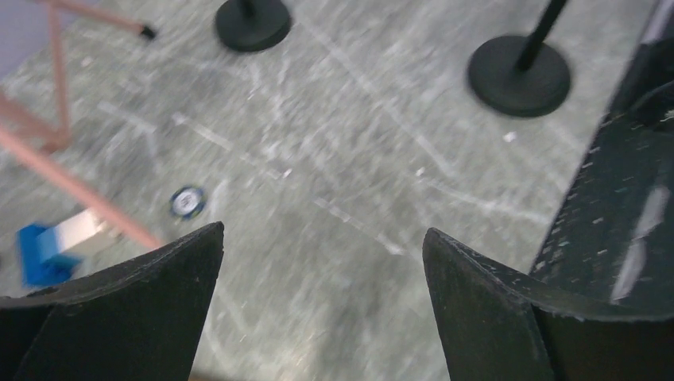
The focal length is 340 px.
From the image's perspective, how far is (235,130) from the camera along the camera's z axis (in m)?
0.409

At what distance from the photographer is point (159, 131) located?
41.9 centimetres

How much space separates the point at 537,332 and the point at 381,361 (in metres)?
0.259

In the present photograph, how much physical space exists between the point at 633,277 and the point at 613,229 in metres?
0.044

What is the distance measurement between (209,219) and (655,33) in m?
0.559

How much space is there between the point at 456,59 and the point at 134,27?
0.422 metres

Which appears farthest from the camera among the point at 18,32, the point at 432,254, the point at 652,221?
the point at 18,32

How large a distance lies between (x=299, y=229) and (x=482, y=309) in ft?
0.894

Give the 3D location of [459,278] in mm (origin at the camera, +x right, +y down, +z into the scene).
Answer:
(38, 26, 105)

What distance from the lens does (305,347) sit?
305 millimetres

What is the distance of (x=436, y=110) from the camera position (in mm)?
393

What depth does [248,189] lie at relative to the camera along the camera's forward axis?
37.4 cm

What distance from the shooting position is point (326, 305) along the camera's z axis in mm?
317

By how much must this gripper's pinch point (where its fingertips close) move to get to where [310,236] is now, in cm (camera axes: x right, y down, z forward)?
(-2.0, 2.6, 19.7)

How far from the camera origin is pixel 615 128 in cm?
36.0

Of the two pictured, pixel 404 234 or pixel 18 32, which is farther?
pixel 18 32

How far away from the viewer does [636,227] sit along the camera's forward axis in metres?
0.315

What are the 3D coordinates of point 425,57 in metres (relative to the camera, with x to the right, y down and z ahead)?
(0.112, -0.169, 0.426)

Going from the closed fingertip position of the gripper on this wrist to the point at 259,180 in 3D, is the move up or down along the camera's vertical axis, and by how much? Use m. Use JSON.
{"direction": "up", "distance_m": 0.031}

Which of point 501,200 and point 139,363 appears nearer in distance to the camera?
point 139,363

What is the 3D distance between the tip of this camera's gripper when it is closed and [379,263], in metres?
0.192

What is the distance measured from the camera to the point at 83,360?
6.8cm

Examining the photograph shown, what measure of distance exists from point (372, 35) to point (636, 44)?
31.4 cm

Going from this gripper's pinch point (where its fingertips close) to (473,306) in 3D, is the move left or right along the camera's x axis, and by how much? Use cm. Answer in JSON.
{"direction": "right", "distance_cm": 4.4}

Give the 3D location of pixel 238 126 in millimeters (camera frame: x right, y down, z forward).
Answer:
(-117, -79, 411)

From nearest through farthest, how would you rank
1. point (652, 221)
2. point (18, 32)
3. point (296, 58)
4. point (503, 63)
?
point (652, 221) → point (503, 63) → point (296, 58) → point (18, 32)

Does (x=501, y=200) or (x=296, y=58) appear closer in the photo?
(x=501, y=200)
